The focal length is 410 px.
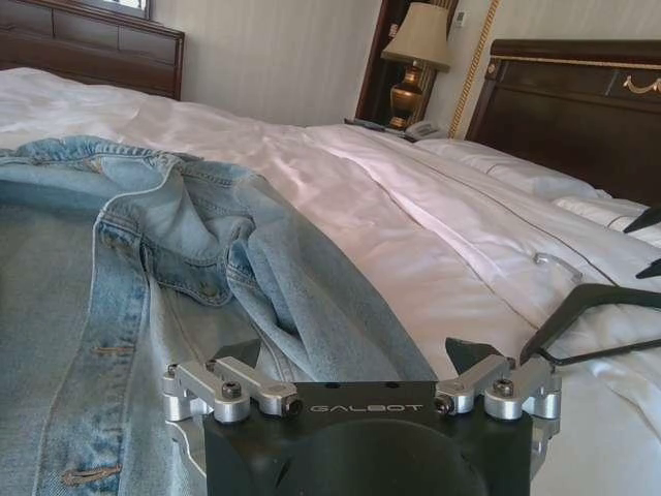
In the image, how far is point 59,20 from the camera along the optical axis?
2511 millimetres

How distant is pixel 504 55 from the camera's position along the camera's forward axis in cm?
205.5

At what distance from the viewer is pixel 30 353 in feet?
0.998

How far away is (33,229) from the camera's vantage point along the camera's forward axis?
0.438 m

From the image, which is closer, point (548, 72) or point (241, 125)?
point (241, 125)

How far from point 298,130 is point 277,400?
5.359 feet

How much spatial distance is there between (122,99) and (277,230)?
3.871 feet

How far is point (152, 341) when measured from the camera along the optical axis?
0.331m

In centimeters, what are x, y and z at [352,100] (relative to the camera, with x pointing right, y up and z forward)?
(19.0, 144.2, 385.0)

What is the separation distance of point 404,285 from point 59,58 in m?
3.034

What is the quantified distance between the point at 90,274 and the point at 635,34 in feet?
6.523

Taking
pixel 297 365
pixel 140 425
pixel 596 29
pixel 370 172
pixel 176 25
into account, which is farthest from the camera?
pixel 176 25

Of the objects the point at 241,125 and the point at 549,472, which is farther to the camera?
the point at 241,125

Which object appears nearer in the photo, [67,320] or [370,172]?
[67,320]

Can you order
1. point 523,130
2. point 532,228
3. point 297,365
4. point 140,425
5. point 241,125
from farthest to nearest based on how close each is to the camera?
point 523,130, point 241,125, point 532,228, point 297,365, point 140,425

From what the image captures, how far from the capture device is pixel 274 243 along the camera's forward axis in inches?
14.29

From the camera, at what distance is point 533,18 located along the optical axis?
1.988m

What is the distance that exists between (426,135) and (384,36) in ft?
5.676

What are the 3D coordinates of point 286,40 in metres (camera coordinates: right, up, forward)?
(-0.390, 1.799, 3.434)

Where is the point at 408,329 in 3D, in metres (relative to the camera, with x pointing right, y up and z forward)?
(0.089, -0.090, 0.480)

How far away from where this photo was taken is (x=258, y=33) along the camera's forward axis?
3342 millimetres

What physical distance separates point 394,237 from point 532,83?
166.1cm

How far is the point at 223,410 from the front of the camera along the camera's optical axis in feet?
0.410
